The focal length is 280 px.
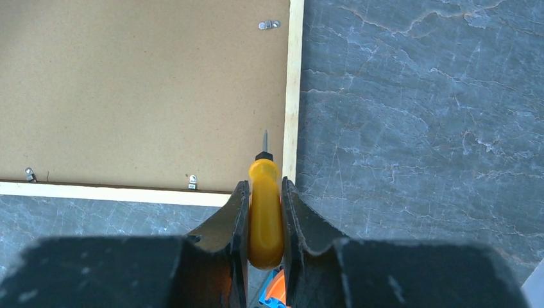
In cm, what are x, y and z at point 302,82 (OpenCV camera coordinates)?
(3.6, -8.2, 31.3)

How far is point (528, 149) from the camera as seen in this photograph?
30.9 cm

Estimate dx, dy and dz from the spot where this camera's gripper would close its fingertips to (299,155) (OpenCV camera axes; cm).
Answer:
(3.4, -1.6, 17.0)

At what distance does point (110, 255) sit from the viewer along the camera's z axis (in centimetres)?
3.3

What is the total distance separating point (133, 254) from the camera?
0.033 m

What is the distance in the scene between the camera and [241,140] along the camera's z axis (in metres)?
0.316

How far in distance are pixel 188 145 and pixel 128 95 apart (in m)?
0.089

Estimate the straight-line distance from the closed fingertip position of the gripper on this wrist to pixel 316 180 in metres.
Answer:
0.181

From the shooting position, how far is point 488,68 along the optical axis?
30.3 cm

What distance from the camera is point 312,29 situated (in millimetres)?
307

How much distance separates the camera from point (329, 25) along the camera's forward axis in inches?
12.05

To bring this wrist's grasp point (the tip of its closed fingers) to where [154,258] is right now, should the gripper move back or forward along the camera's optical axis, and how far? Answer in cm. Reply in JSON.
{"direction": "back", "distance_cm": 11.7}

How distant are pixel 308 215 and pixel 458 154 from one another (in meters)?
0.297

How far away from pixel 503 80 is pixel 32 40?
53.0 centimetres

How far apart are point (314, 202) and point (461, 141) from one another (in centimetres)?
17.9

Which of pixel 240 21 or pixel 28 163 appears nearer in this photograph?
pixel 240 21

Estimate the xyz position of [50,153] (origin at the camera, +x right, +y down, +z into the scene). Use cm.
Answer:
(-25.9, -0.2, 32.3)

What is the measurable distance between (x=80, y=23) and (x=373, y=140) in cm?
35.6

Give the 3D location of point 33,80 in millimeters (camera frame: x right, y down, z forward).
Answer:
(-272, -86, 316)

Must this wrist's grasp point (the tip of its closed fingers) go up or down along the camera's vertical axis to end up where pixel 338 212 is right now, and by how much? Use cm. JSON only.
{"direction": "down", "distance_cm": 5.1}

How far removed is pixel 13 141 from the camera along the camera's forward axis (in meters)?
0.326

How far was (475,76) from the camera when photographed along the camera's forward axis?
11.97 inches

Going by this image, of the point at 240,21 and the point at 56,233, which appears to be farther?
the point at 56,233

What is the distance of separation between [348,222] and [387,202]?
5.2 centimetres

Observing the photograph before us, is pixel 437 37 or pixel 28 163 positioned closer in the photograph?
pixel 437 37
